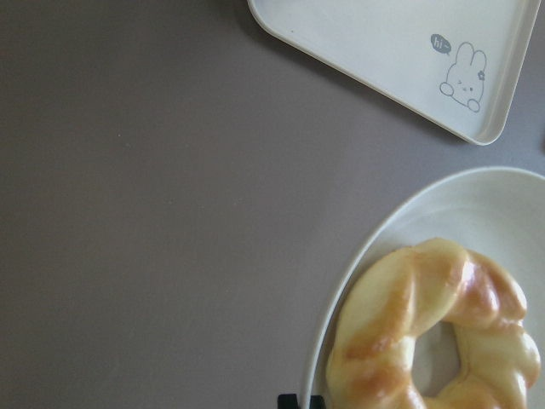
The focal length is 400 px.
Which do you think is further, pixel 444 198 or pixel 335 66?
pixel 335 66

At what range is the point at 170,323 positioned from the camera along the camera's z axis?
0.312 m

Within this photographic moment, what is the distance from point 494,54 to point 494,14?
4.2 cm

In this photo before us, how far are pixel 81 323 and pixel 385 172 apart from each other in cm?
29.1

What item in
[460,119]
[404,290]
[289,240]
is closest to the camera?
[404,290]

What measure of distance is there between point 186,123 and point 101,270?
126mm

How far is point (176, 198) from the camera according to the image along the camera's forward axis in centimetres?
30.8

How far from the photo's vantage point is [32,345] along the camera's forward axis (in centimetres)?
27.6

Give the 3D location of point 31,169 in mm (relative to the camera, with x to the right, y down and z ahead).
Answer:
(-164, -25, 269)

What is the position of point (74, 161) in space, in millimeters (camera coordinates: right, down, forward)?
(-139, -32, 278)

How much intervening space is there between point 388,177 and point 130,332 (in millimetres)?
267

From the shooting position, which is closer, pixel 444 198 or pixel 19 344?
pixel 444 198

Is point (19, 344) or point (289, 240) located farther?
point (289, 240)

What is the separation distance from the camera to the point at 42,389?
279mm

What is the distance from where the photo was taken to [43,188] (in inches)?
10.72

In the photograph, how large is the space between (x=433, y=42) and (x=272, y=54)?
180 millimetres

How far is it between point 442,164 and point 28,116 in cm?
37.0

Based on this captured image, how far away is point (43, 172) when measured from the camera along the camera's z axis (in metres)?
0.271

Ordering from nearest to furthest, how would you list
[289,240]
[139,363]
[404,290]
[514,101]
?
[404,290] → [139,363] → [289,240] → [514,101]

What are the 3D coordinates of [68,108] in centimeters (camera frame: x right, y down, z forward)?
(-14.2, -6.8, 27.5)

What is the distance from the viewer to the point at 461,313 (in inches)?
6.58

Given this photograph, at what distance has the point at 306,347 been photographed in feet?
1.186

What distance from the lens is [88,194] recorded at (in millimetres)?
283
